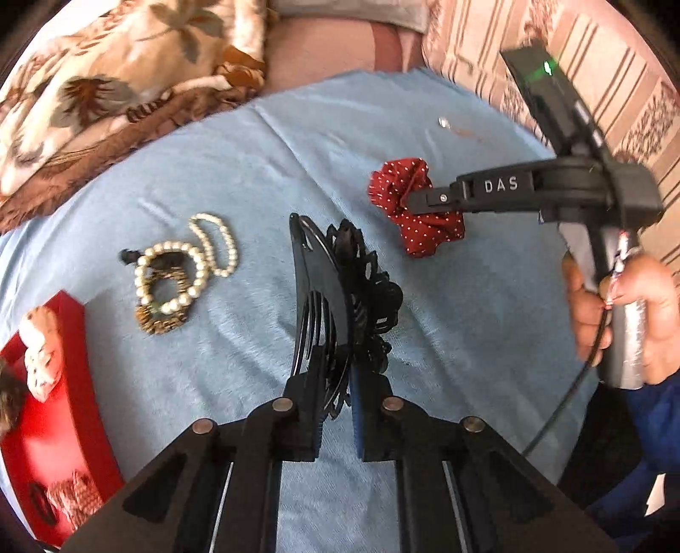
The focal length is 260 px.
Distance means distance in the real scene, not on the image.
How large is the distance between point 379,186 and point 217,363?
0.177m

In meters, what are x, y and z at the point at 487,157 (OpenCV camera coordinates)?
(0.213, -0.181, 0.294)

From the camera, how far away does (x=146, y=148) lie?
0.928 ft

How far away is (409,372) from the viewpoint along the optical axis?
0.546 feet

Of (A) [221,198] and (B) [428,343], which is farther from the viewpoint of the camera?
(A) [221,198]

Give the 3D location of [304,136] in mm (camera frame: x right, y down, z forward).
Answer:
(-40, -182, 282)

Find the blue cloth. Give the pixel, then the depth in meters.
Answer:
[468,340], 0.178 meters

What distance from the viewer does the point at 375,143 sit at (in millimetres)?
280

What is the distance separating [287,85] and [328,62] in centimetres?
10.2

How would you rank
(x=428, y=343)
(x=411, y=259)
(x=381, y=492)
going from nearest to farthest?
(x=381, y=492) → (x=428, y=343) → (x=411, y=259)

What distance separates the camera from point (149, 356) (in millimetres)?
157

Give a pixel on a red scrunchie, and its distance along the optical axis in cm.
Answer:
[429, 232], 18.0 cm

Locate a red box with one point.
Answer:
(64,426)

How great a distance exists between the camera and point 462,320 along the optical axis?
18.5cm

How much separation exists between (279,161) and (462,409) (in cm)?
28.8

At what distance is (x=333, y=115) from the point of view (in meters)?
0.312

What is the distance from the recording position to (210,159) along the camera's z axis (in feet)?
0.848

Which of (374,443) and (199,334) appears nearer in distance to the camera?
(374,443)

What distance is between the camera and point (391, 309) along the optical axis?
0.123m

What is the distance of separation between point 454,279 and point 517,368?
93mm

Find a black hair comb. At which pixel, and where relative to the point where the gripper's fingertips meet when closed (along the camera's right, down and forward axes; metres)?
[340,298], offset (0.001, -0.029, -0.025)
